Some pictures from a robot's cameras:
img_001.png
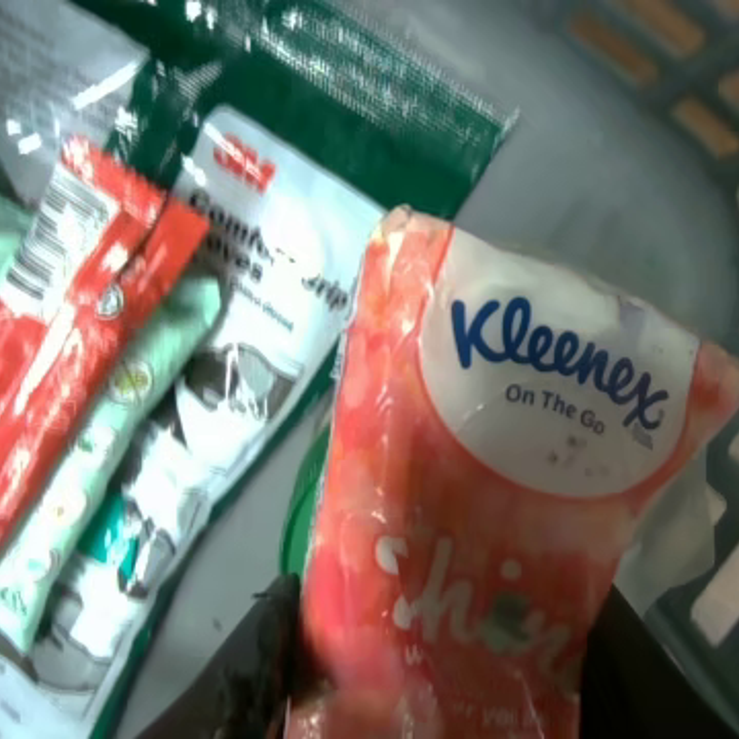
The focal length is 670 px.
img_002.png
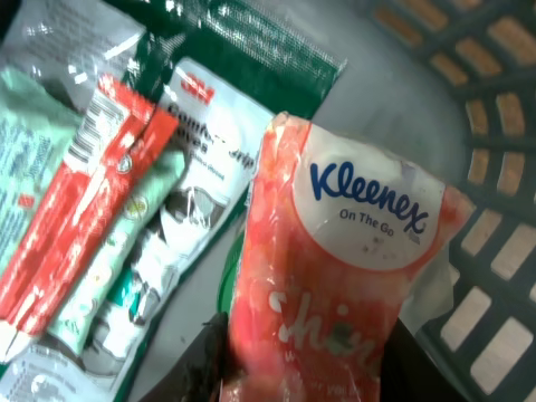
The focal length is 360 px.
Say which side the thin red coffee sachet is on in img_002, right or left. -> left
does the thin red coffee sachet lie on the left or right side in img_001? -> left
